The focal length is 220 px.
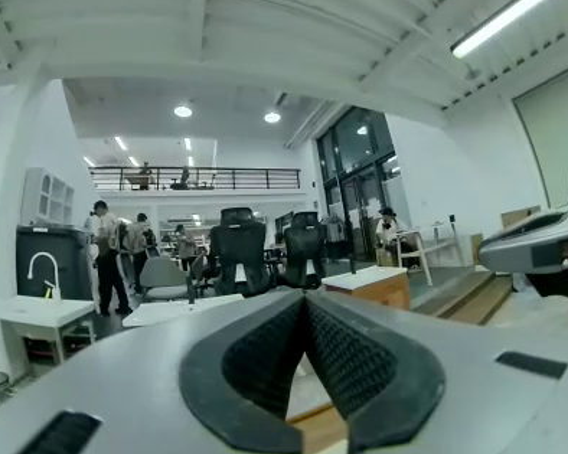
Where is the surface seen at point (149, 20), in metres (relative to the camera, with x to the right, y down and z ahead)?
(-1.100, -1.528, 1.091)

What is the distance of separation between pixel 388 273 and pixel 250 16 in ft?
7.829

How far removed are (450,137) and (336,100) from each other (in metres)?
2.348

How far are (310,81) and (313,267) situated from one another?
1895 mm

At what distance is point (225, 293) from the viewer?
1.966 meters

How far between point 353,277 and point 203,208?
4159 millimetres

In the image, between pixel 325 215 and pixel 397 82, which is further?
pixel 325 215

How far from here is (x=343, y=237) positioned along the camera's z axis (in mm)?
5436

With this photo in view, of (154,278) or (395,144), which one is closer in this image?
(154,278)

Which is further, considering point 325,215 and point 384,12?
point 325,215

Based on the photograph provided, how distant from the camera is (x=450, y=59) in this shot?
1628mm

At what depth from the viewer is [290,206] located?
18.030 feet

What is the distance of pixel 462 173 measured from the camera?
2.834 m

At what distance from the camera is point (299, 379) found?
1.611 metres

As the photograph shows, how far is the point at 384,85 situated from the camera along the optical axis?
221.6 centimetres

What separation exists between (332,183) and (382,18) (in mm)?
4229

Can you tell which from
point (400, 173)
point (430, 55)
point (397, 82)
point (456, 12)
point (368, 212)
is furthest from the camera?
point (368, 212)

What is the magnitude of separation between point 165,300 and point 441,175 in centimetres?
435.2

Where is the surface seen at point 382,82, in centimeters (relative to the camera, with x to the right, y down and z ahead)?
(109.8, -158.2, 194.5)

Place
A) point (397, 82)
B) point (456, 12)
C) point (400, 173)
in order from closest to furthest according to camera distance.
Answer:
point (456, 12) < point (397, 82) < point (400, 173)

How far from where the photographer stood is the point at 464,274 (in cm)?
259.8

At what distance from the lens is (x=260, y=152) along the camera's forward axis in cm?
514.9

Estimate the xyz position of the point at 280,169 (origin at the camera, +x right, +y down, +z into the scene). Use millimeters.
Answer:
(-99, -1425, 5276)
